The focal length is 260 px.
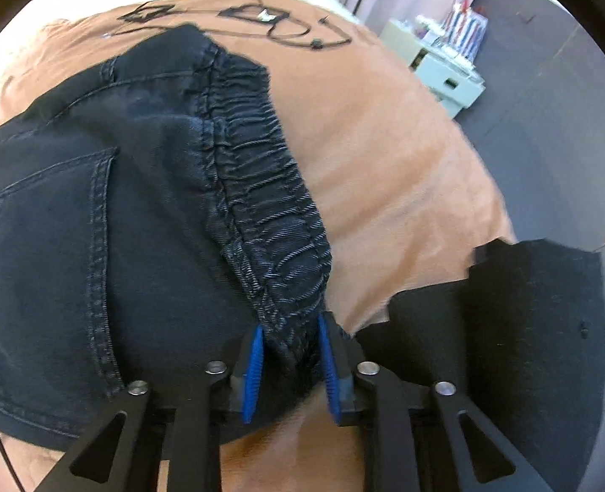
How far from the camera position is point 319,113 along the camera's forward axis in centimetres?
26.0

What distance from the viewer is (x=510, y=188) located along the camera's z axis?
755 millimetres

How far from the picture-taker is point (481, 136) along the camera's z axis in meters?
0.900

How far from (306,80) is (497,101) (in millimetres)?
1058

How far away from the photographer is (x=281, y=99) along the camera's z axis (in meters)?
0.254

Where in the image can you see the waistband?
(271, 204)

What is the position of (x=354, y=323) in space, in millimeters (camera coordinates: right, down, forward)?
(40, 58, 192)

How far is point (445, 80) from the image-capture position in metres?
0.910

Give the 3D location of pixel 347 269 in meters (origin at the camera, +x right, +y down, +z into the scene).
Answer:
(0.036, 0.019, 0.208)

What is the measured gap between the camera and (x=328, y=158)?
9.57 inches

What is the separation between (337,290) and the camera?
19.9 centimetres

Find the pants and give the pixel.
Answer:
[85,243]

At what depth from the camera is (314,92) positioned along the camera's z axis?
10.73 inches

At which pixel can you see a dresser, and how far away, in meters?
(444,73), 0.903 meters

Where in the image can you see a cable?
(279, 27)

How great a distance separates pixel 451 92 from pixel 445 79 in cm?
7.4
